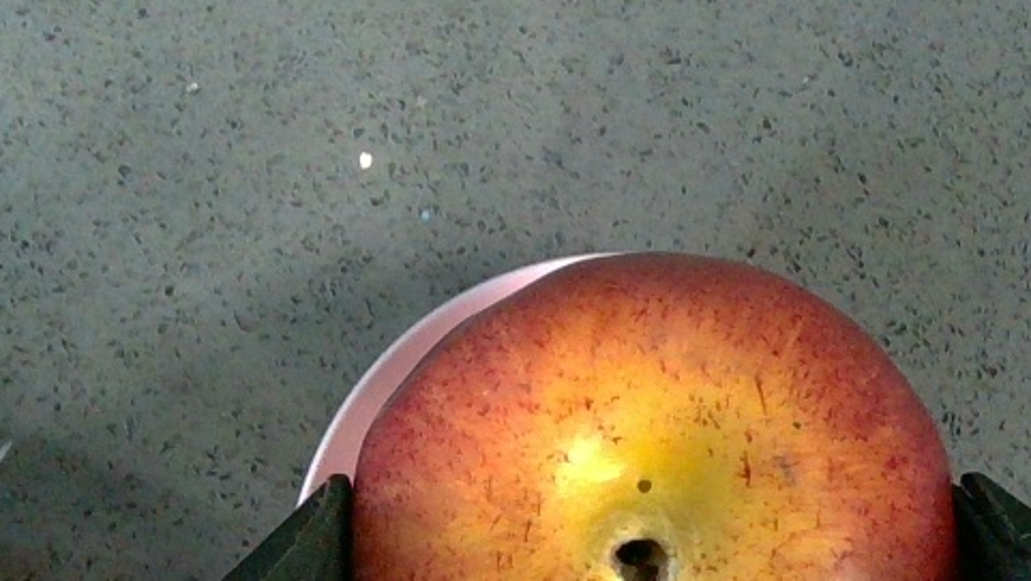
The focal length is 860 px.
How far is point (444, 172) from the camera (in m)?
0.219
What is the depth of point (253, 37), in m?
0.230
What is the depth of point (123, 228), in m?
0.205
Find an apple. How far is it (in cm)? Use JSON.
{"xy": [656, 562], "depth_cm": 8.2}
